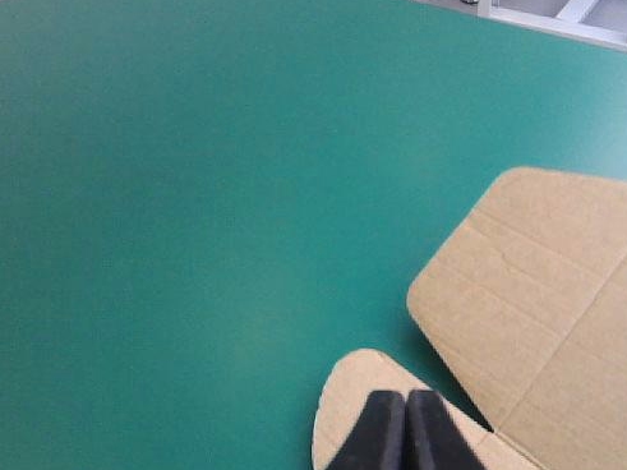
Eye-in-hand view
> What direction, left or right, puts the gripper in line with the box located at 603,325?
right
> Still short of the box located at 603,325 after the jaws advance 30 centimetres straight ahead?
no
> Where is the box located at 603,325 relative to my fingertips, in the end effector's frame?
10.9 centimetres right, then 7.5 centimetres down, then 20.4 centimetres forward
